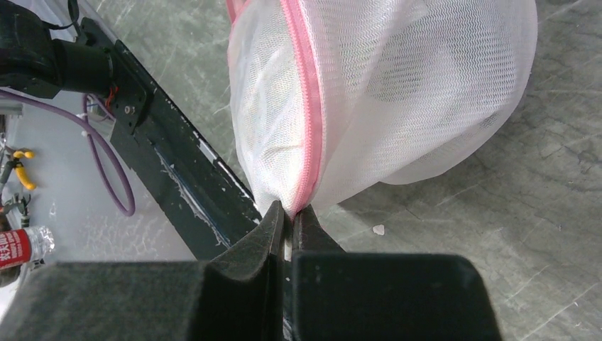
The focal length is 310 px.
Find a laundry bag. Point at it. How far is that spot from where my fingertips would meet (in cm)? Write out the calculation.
Where the fingertips would meet: at (294, 207), depth ≈ 14.9 cm
Laundry bag: at (379, 83), depth ≈ 12.1 cm
Ahead = object depth - fingertip depth = 12.1 - 14.9 = -2.8 cm
Right of the fingertips ≈ 3.4 cm
Down from the fingertips ≈ -5.2 cm
Total distance = √(ahead² + right² + down²) = √((-2.8)² + 3.4² + (-5.2)²) = 6.8 cm
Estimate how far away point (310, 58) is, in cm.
10.3
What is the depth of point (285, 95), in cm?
13.2
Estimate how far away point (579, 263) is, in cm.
18.6
